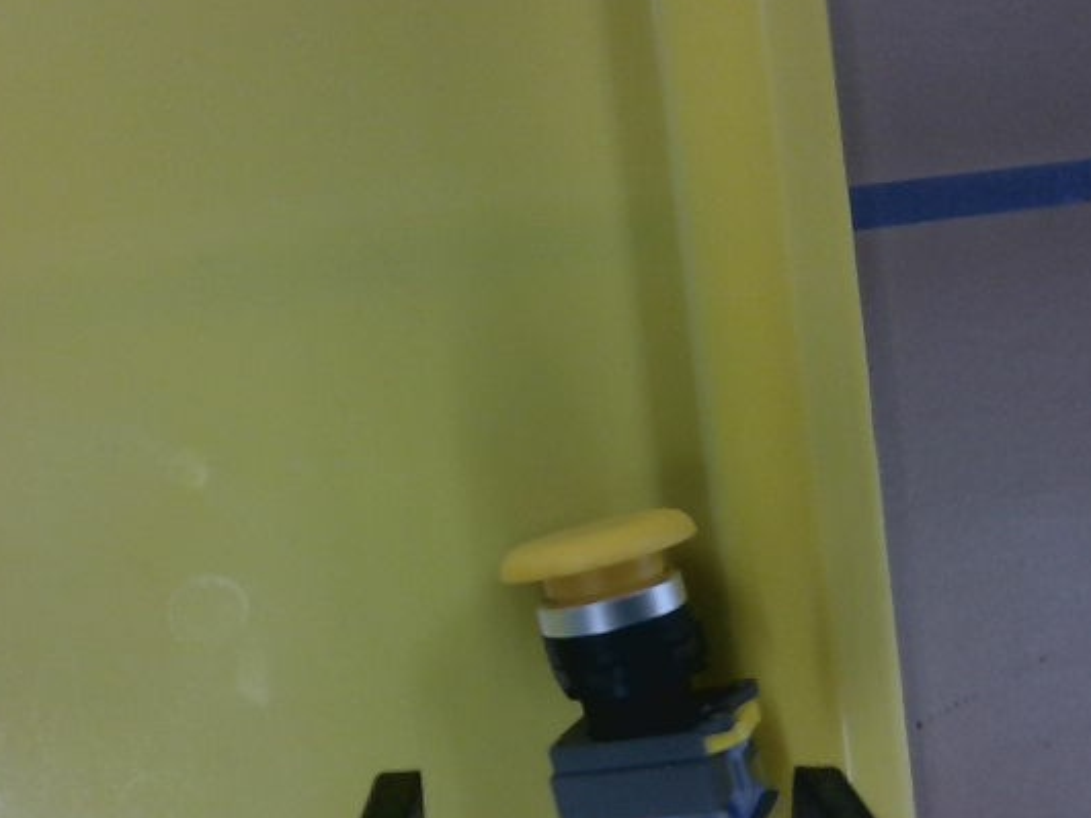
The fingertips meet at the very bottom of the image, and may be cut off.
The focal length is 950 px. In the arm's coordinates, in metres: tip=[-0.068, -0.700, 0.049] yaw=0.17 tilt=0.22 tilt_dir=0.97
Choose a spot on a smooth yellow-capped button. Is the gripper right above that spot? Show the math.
Smooth yellow-capped button: pixel (610, 556)
Going straight down, the gripper lands at: (585, 789)
Error right in the picture ~ 0.005 m
Error up in the picture ~ 0.043 m
Picture right, in the arm's axes = (cos(yaw), sin(yaw)) = (cos(0.17), sin(0.17)) = (0.986, 0.169)
Picture up, in the arm's axes = (-sin(yaw), cos(yaw)) = (-0.169, 0.986)
Move = error right * picture right + error up * picture up = 0.005 * (0.986, 0.169) + 0.043 * (-0.169, 0.986) = (-0.002, 0.043) m
Goal = tip + move = (-0.068, -0.700) + (-0.002, 0.043) = (-0.070, -0.657) m
Length of the move = sqrt((-0.002)**2 + 0.043**2) = 0.043 m
Lined up (within 0.02 m)? 0.043 >= 0.02, so no
